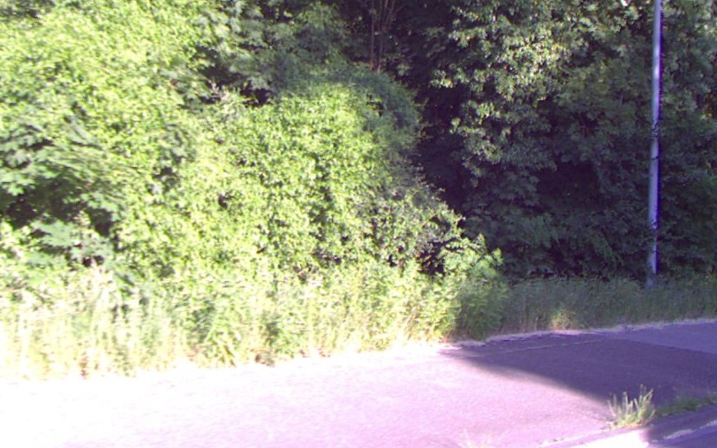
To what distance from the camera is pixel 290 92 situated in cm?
1272

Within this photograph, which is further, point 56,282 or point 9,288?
point 9,288

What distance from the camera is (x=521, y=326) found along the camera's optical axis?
1224cm

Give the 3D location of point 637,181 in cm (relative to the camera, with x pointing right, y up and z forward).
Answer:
(464, 69, 1553)

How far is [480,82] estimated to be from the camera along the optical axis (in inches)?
595

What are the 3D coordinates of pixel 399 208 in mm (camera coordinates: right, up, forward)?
(545, 220, 12620)

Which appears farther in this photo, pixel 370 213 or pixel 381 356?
pixel 370 213

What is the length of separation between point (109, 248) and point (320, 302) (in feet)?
8.27

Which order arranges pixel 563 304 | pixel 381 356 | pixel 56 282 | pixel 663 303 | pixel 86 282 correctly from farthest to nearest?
pixel 663 303 → pixel 563 304 → pixel 381 356 → pixel 86 282 → pixel 56 282

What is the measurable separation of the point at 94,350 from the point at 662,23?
12.9 metres

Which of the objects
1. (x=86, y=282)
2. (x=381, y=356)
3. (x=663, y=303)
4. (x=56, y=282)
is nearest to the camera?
(x=56, y=282)

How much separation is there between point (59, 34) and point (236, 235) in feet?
11.8

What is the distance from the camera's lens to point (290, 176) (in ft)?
38.7

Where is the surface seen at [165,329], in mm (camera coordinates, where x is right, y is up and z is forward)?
(-1802, -944, 7985)

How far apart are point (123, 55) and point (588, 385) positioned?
5835 mm

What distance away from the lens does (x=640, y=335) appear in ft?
40.4

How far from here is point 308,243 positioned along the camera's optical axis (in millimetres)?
12055

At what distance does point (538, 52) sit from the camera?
14.6 meters

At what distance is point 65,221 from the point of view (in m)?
9.02

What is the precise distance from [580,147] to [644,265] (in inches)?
99.0

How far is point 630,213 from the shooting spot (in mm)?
15945

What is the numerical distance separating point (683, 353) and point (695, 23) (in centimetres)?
799
